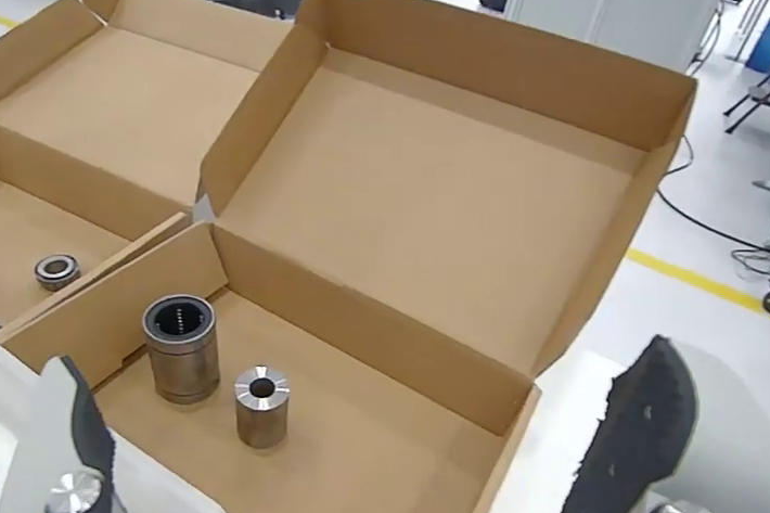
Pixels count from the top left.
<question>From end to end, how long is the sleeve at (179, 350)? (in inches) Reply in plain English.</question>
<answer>The actual length of the sleeve at (179, 350) is close to 3.3 in.</answer>
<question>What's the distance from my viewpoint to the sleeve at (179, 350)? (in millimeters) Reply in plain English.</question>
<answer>The sleeve at (179, 350) sits 362 mm from the camera.</answer>
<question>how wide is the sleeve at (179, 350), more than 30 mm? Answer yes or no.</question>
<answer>Yes</answer>
